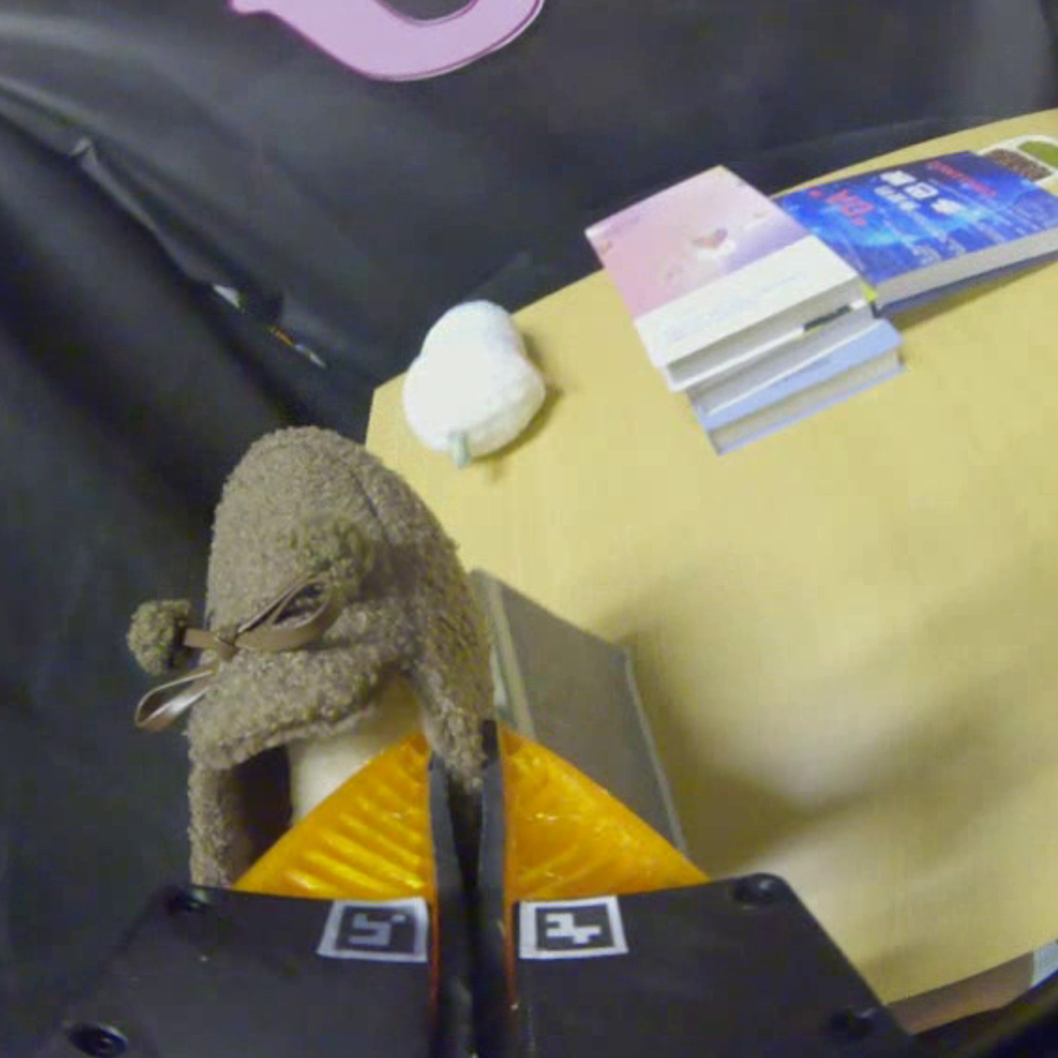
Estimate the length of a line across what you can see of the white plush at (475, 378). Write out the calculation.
True size: about 12.0 cm
Edges: (405, 414), (526, 353)
Size in pixels = sqrt((526 - 405)^2 + (414 - 353)^2) = 136 px
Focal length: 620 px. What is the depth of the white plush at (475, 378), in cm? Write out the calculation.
Distance = focal length * true size / size in pixels = 620 * 12.0 / 136 = 54.7 cm
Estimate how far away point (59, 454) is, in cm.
50.5
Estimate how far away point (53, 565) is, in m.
0.47
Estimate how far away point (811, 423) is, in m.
0.38
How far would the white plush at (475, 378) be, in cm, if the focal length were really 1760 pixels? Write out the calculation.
Distance = focal length * true size / size in pixels = 1760 * 12.0 / 136 = 155.3 cm
